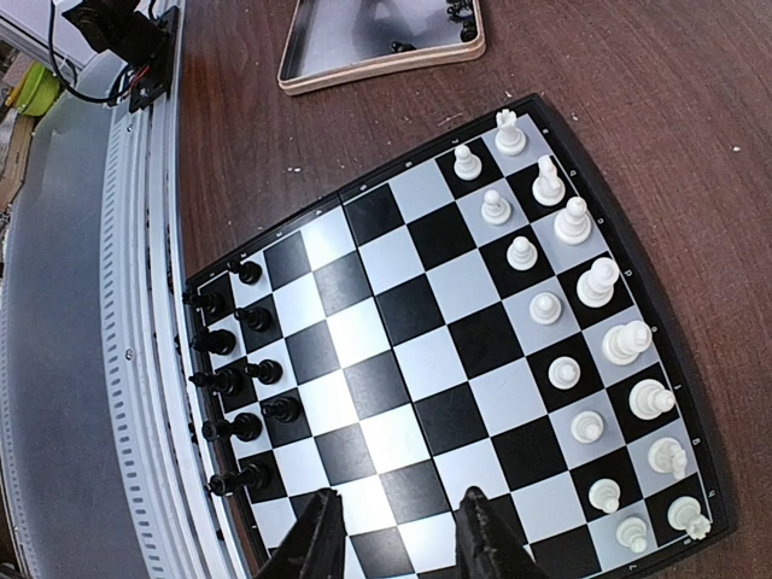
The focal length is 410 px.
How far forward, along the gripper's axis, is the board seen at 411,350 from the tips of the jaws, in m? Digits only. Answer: 0.123
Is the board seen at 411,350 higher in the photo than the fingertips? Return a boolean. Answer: true
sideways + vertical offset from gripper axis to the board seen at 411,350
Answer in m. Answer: 0.008 right, 0.031 down
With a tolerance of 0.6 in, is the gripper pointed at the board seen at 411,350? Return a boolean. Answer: false
